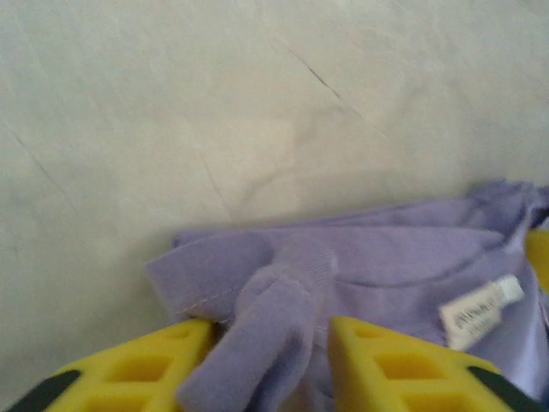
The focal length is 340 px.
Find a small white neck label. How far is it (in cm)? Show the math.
Pixel: (480, 313)
Edge pixels: (472, 291), (491, 330)
Apparent span = sqrt((491 - 472)^2 + (330 - 291)^2) = 43 px
Actual span: about 2.0 cm
Distance from the camera = focal length * actual span / apparent span = 340 * 2.0 / 43 = 15.8 cm
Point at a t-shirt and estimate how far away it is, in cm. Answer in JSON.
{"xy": [386, 258], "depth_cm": 13.2}
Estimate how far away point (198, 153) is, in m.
0.108
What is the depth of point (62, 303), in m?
0.089
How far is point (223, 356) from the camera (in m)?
0.063
